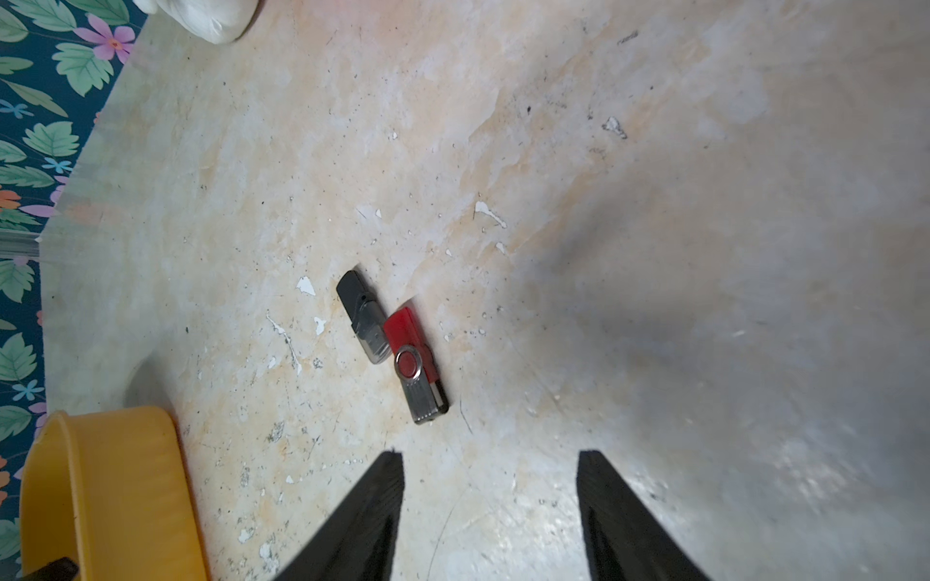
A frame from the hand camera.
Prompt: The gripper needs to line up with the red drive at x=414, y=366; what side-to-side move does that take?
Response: Relative to the jaws, the side-to-side position of the red drive at x=414, y=366 is 3.5 cm left.

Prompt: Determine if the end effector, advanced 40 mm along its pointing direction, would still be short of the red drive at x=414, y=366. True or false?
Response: true

